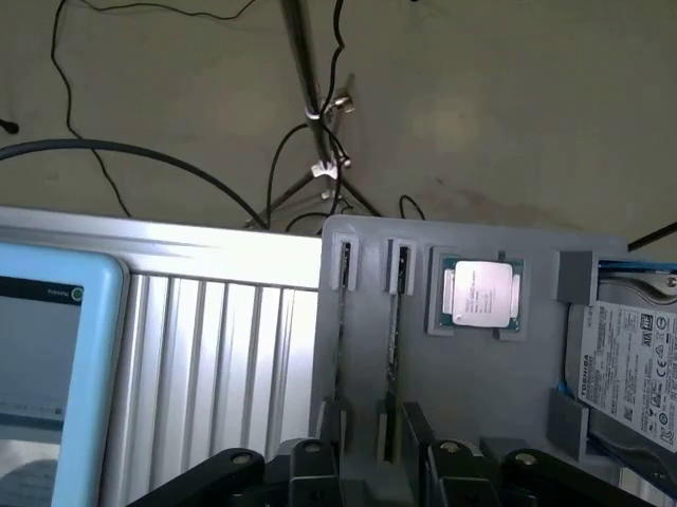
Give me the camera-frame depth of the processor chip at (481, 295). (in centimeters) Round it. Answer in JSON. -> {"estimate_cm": 27}
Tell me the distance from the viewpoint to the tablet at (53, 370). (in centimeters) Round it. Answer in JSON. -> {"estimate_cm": 26}
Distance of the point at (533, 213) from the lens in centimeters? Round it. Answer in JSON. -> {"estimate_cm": 114}
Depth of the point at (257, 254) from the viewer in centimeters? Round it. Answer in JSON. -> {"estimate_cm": 29}
